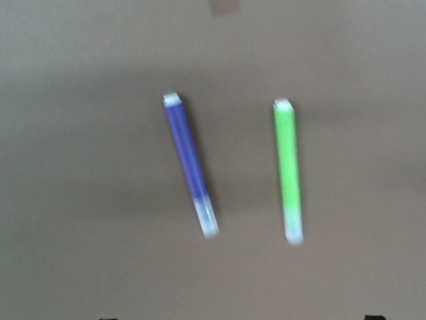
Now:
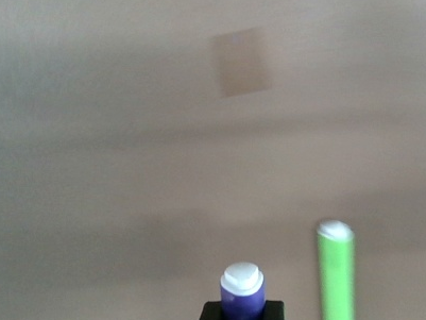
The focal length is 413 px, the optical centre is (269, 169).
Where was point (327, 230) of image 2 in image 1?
[278, 104]
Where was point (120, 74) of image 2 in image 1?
[150, 1]
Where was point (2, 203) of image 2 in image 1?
[80, 82]
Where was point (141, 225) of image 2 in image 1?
[162, 99]
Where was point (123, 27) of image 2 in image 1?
out of view
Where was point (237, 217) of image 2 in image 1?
[220, 94]
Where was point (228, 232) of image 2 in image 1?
[215, 104]
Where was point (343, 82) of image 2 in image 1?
[283, 6]
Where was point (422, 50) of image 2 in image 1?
out of view
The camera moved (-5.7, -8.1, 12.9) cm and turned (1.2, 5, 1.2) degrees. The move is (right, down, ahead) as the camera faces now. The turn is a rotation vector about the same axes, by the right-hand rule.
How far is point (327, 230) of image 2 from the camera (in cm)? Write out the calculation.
Same point in image 1: (278, 104)
Lens distortion: small
Without the rotation = (278, 104) rotated by (-1.2, -5, -1.2) degrees = (241, 113)
Shift in y = 113 - 230 = -117 px
Pixels from centre = 113 - 169 = -56 px
Depth = (focal length · move down - pixels from centre · move ahead) / shift = (413 · (-8.1) - (-56) · 12.9) / (-117) = (-3345.3 - (-722.4)) / (-117) = -2622.9 / (-117) = 22.4 cm
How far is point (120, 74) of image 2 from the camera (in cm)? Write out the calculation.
Same point in image 1: (150, 1)
Lens distortion: small
Without the rotation = (150, 1) rotated by (-1.2, -5, -1.2) degrees = (108, 9)
Shift in y = 9 - 74 = -65 px
Pixels from centre = 9 - 169 = -160 px
Depth = (focal length · move down - pixels from centre · move ahead) / shift = (413 · (-8.1) - (-160) · 12.9) / (-65) = (-3345.3 - (-2064)) / (-65) = -1281.3 / (-65) = 19.7 cm
